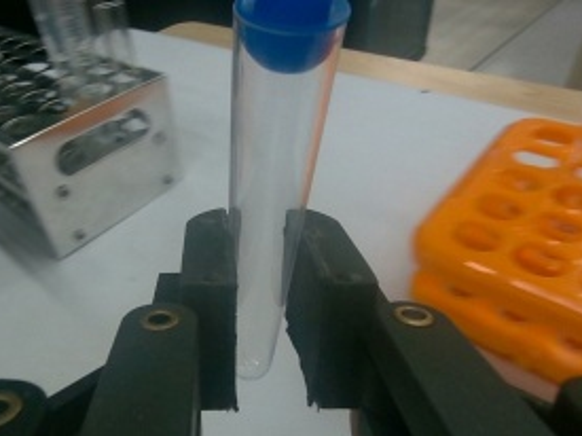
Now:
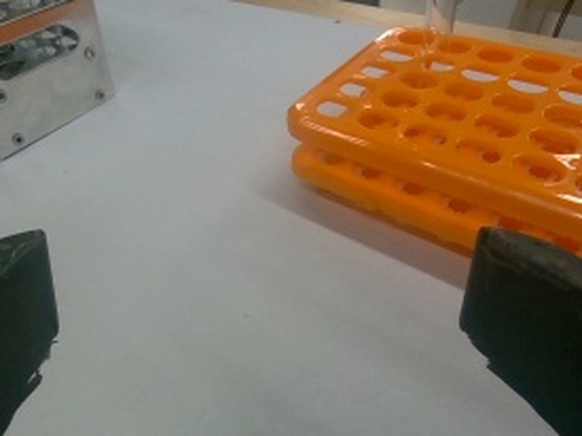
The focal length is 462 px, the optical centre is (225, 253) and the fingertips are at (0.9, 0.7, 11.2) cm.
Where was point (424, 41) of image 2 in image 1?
[571, 141]
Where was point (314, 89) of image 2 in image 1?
[441, 207]
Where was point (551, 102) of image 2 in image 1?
out of view
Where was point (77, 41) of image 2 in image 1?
[147, 125]
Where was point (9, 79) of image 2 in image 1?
[73, 174]
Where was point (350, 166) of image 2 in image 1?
[487, 303]
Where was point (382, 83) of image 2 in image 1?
[530, 202]
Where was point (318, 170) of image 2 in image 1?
[444, 304]
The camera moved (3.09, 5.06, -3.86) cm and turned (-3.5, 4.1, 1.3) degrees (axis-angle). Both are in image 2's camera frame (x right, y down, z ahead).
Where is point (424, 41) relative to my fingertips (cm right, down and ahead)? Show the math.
Same point in image 1: (571, 141)
Lens distortion: small
Without the rotation = (571, 141) rotated by (3.5, -4.1, -1.3) degrees = (524, 110)
Disparity in x = 524 - 424 = 100 px
Pixels from centre = 524 - 225 = 299 px
Depth = (focal length * move right - pixels from centre * move ahead) / disparity = (462 * 3.09 - 299 * (-3.86)) / 100 = (1427.58 - (-1154.14)) / 100 = 2581.72 / 100 = 25.8 cm
Right of the camera = (x - centre x) * depth / focal length = (424 - 225) * 25.8 / 462 = 11.1 cm
Down from the camera = (y - centre y) * depth / focal length = (41 - 253) * 25.8 / 462 = -11.8 cm
Offset = (right, down, depth) - fingertips = (11.1, -11.8, 25.8) - (0.9, 0.7, 11.2) = (10.2, -12.5, 14.6) cm
If I closed now, would that point be between the fingertips? no
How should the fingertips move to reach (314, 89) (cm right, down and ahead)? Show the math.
Same point in image 1: (441, 207)
Lens distortion: small
Without the rotation = (441, 207) rotated by (3.5, -4.1, -1.3) degrees = (402, 176)
Disparity in x = 402 - 314 = 88 px
Pixels from centre = 402 - 225 = 177 px
Depth = (focal length * move right - pixels from centre * move ahead) / disparity = (462 * 3.09 - 177 * (-3.86)) / 88 = (1427.58 - (-683.22)) / 88 = 2110.8 / 88 = 24.0 cm
Right of the camera = (x - centre x) * depth / focal length = (314 - 225) * 24.0 / 462 = 4.6 cm
Down from the camera = (y - centre y) * depth / focal length = (89 - 253) * 24.0 / 462 = -8.5 cm
Offset = (right, down, depth) - fingertips = (4.6, -8.5, 24.0) - (0.9, 0.7, 11.2) = (3.7, -9.2, 12.8) cm
If I closed now, would that point be between the fingertips? no
